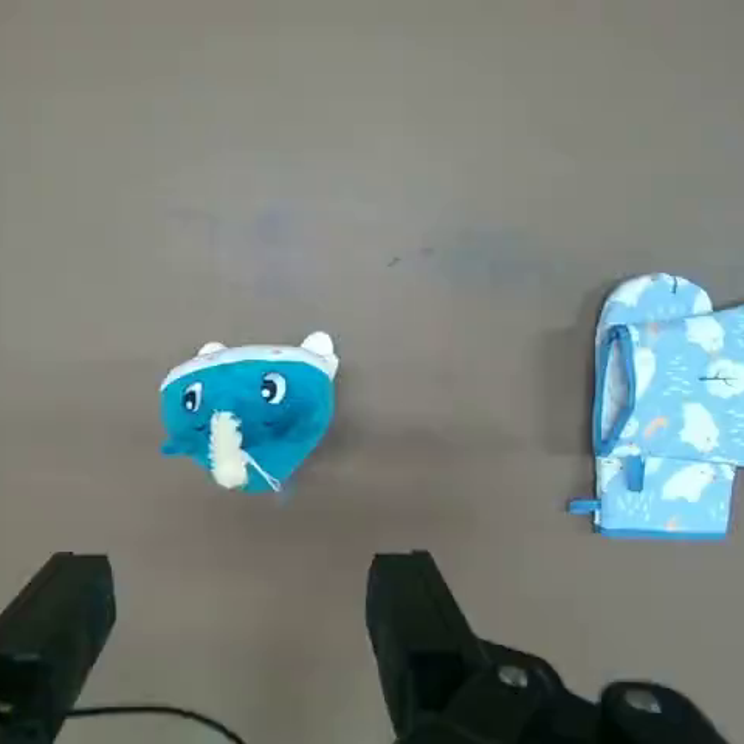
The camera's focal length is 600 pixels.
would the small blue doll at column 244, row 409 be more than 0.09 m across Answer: Yes
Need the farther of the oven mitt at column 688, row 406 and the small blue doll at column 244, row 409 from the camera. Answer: The oven mitt, it's more distant.
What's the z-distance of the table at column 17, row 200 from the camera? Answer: About 0.603 m from the camera.
